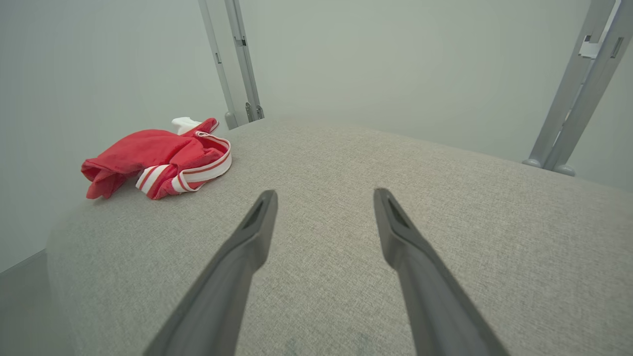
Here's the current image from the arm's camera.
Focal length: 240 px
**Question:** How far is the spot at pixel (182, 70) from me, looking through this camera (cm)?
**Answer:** 82.5 cm

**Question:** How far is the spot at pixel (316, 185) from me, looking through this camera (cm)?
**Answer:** 31.3 cm

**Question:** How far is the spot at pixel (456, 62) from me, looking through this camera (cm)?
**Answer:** 56.8 cm

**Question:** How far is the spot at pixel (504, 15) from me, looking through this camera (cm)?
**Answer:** 47.7 cm

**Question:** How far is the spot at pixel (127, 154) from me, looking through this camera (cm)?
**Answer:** 32.9 cm

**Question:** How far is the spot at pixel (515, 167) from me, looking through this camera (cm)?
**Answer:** 32.5 cm

